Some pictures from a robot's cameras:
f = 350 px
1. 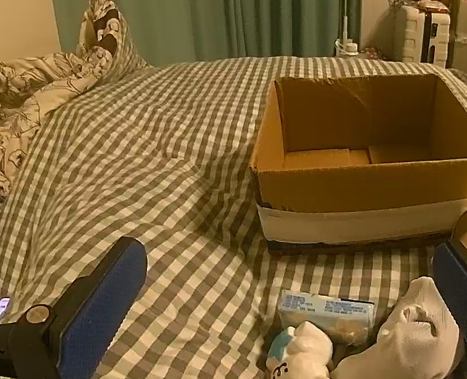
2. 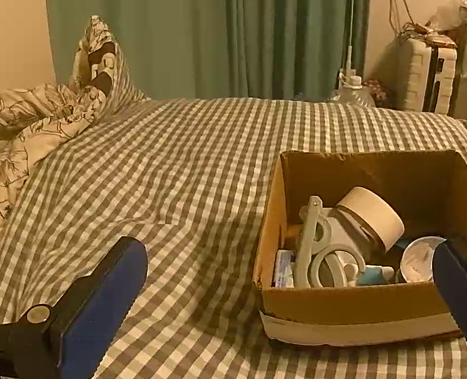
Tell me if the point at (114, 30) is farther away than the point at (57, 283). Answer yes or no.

yes

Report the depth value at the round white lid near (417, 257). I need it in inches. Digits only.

10.7

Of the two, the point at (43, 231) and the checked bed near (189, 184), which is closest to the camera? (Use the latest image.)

point at (43, 231)

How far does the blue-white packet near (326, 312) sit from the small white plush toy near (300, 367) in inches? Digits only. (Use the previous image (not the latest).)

1.9

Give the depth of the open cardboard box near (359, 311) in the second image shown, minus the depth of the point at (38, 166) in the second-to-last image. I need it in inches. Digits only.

-8.0

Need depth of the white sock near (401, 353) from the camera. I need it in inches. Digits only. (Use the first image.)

7.0

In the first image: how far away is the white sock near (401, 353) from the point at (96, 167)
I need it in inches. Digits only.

15.4

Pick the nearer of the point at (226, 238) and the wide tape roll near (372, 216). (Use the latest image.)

wide tape roll near (372, 216)

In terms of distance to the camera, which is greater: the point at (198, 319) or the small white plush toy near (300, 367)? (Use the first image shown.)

point at (198, 319)

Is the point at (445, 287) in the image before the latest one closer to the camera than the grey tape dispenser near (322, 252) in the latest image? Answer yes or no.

yes

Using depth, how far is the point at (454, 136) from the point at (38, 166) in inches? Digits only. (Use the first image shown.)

21.5

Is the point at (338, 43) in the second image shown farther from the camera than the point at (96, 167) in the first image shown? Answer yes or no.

yes

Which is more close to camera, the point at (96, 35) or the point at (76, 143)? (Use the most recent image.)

point at (76, 143)

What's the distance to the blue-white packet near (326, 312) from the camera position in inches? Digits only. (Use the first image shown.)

9.6

